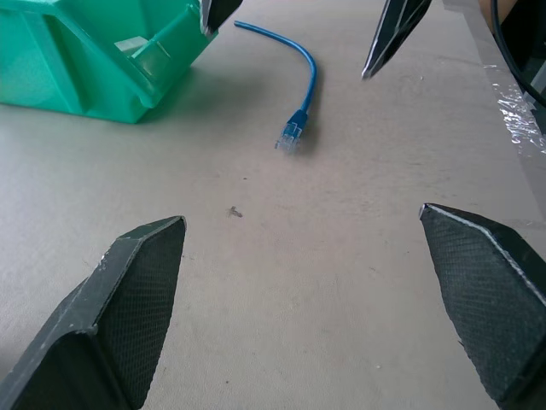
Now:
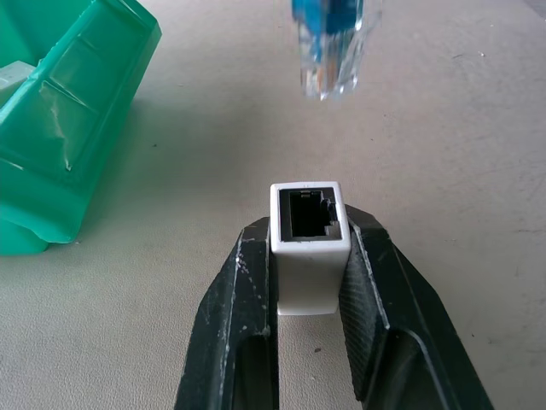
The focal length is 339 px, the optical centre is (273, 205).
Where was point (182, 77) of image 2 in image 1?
[227, 61]
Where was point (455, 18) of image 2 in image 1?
[420, 54]
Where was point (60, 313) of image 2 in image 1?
[130, 150]
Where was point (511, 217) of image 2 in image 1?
[373, 155]
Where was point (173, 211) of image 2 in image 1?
[197, 121]
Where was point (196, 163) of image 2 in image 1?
[217, 103]
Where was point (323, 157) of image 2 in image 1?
[287, 112]
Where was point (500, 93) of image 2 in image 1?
[415, 100]
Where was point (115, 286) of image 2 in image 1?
[158, 145]
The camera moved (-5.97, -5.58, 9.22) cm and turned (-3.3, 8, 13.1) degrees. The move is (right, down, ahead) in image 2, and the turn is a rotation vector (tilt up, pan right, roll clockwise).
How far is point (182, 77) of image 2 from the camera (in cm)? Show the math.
In image 1: (227, 61)
Lens distortion: small
Without the rotation = (227, 61) rotated by (3.3, -8, -13.1) degrees = (140, 52)
Parallax in x = 140 - 182 = -42 px
Pixels from centre = 140 - 273 = -133 px
Depth = (focal length · move right - pixels from centre · move ahead) / parallax = (339 · (-5.97) - (-133) · 9.22) / (-42) = (-2023.83 - (-1226.26)) / (-42) = -797.57 / (-42) = 19.0 cm
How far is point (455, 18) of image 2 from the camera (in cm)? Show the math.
In image 1: (420, 54)
Lens distortion: small
Without the rotation = (420, 54) rotated by (3.3, -8, -13.1) degrees = (332, 13)
Parallax in x = 332 - 455 = -123 px
Pixels from centre = 332 - 273 = 59 px
Depth = (focal length · move right - pixels from centre · move ahead) / parallax = (339 · (-5.97) - 59 · 9.22) / (-123) = (-2023.83 - 543.98) / (-123) = -2567.81 / (-123) = 20.9 cm
